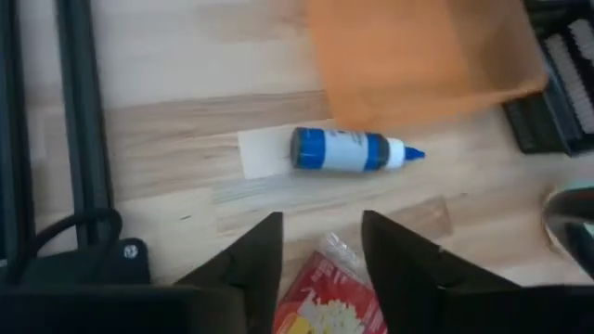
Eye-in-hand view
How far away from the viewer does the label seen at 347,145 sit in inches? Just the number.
9.6
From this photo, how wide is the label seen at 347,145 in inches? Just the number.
1.5
